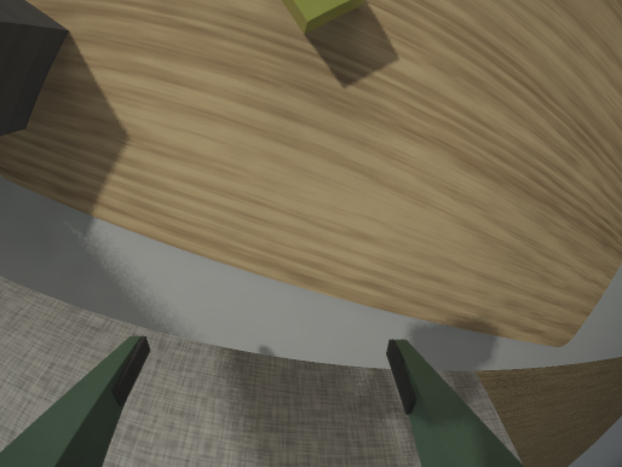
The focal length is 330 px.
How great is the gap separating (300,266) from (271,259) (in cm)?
1.5

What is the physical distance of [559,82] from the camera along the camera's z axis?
0.427 feet

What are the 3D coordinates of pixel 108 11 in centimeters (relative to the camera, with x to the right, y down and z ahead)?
(-9.3, -10.2, 10.4)

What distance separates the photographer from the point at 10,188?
0.451 feet

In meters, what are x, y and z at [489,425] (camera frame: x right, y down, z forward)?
(0.367, 0.393, 0.519)

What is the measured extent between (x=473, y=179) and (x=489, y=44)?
69mm

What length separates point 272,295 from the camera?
17.6 cm

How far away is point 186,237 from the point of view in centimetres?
15.6

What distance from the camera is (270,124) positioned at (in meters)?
0.135

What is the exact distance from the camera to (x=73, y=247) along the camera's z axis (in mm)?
157

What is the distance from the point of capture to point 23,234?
0.495 feet

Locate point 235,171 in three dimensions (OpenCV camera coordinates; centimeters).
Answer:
(-3.4, -2.8, 14.3)

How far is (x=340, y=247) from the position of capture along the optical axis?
0.535 feet

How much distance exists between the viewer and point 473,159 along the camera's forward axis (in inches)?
5.80
